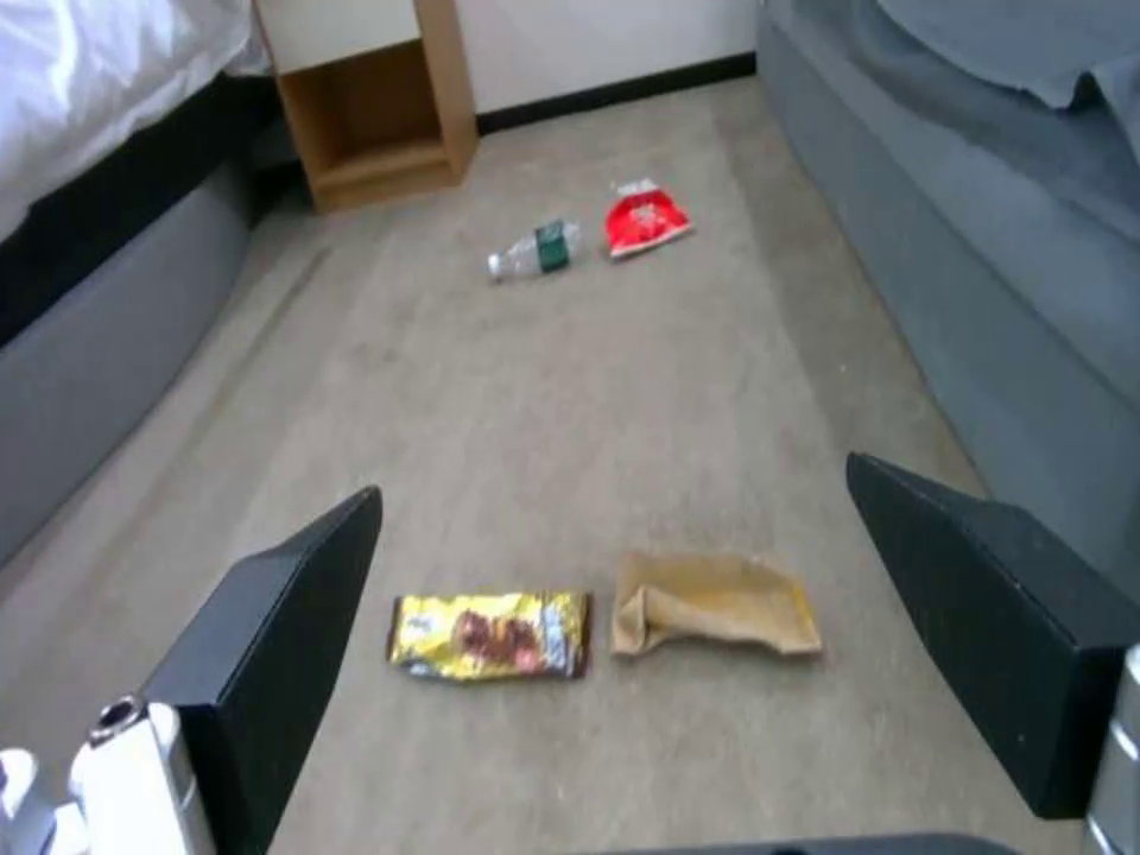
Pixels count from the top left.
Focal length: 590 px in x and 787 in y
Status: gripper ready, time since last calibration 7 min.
So how long's the wrapper at (489, 633)? Tell me briefly.
About 19.8cm, I think.
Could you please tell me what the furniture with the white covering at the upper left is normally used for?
Sleeping or resting on
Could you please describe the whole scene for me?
The view looks down at a beige floor between a bed with white bedding on the left and grey upholstered furniture on the right. A yellow wrapper and a crumpled brown packet lie close to the black gripper fingers, while a clear plastic bottle and a red-and-white packet lie farther away. A small wooden cabinet stands near the far wall.
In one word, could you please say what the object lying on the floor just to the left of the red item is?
Bottle
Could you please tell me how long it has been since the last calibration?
It has been 7 minutes since the last calibration.
